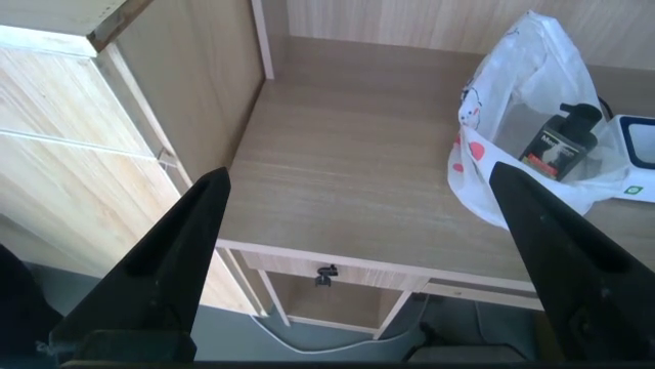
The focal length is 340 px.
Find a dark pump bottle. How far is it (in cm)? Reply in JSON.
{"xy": [565, 139], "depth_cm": 43.2}
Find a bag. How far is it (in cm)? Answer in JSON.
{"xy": [530, 77], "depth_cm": 57.7}
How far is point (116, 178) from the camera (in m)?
0.449
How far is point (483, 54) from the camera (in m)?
0.677
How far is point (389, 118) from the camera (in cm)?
58.2
